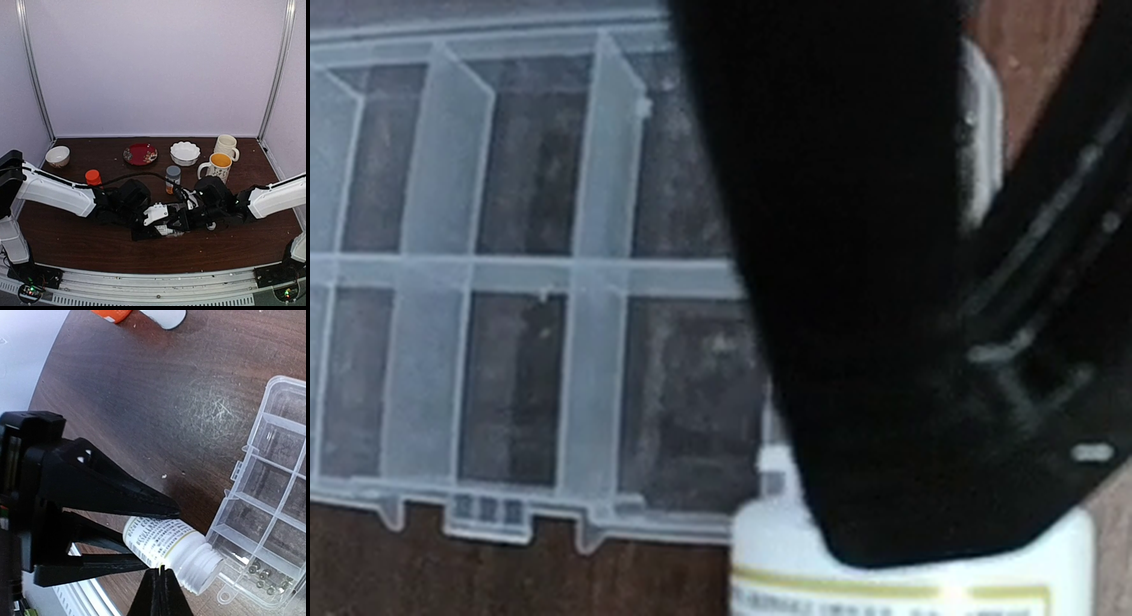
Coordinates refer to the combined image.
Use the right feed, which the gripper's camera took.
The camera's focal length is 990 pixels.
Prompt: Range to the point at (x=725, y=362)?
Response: Approximately 13.4 cm.

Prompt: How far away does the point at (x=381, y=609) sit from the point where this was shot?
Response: It's about 14.0 cm away.

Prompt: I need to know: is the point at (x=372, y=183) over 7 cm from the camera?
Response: yes

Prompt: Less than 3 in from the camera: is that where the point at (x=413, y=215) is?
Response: no

